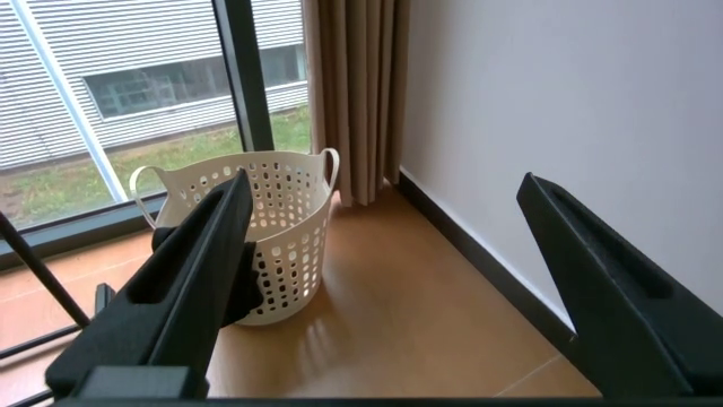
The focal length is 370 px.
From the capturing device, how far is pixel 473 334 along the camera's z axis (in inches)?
37.21

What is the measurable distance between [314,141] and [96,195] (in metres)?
0.71

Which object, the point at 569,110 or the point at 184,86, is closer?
the point at 569,110

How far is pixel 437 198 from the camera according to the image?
4.022 ft

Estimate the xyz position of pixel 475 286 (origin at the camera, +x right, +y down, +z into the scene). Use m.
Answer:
(0.341, 0.240, 1.066)

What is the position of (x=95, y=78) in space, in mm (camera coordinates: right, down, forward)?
(-713, -341, 983)

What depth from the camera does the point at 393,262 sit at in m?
1.14

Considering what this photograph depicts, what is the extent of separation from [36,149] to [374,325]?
1.05 m

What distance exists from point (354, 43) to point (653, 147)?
71.8 cm

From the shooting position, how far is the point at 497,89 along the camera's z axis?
891 millimetres

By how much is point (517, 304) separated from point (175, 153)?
114.3 centimetres

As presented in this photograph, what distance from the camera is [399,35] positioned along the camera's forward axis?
106.4 centimetres

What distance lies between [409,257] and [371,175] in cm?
31.5

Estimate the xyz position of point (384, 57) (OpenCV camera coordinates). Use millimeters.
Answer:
(78, -430, 1067)

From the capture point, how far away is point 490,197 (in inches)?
40.00

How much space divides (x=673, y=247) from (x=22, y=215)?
5.325 feet

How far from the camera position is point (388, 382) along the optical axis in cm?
84.1

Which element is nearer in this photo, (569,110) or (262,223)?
(569,110)

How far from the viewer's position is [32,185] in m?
1.04

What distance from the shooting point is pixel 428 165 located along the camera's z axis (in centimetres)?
121.7
